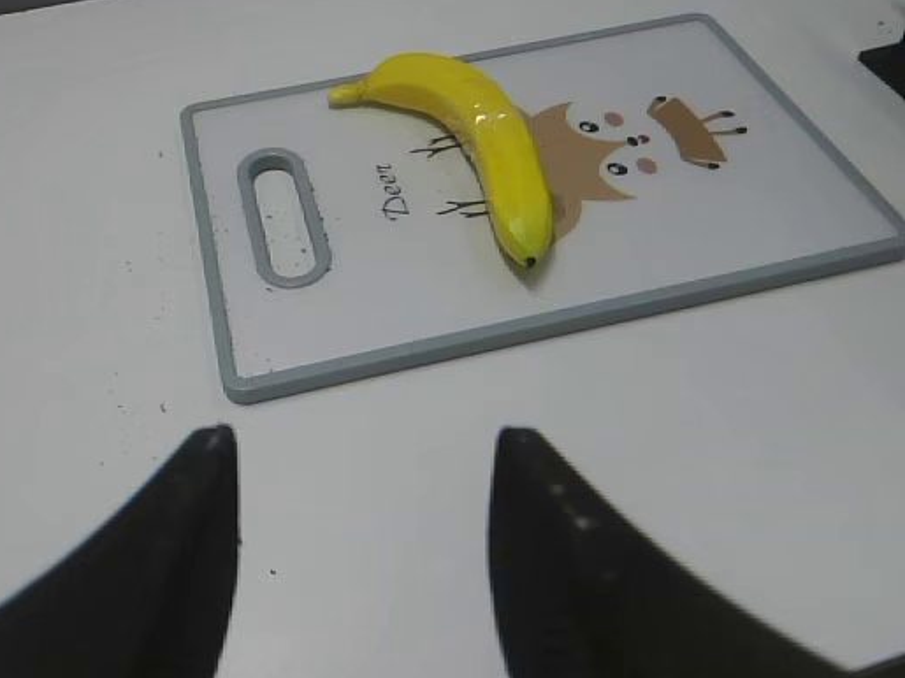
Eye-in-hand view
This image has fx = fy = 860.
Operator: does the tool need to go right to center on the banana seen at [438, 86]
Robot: Yes.
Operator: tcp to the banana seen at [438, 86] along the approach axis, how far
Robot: 40.1 centimetres.
